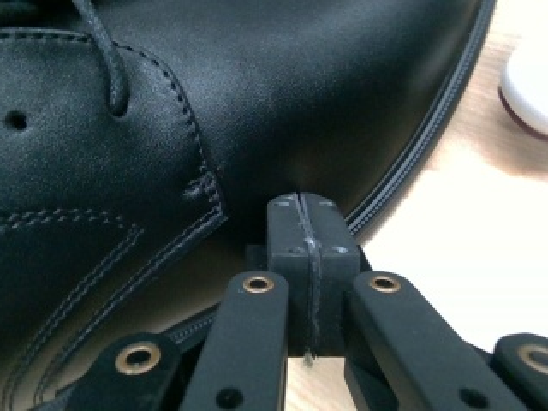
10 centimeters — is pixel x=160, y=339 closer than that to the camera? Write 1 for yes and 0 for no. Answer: 1
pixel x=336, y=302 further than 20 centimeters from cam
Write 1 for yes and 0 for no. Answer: 0
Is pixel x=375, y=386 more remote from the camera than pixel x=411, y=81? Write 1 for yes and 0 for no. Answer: 0
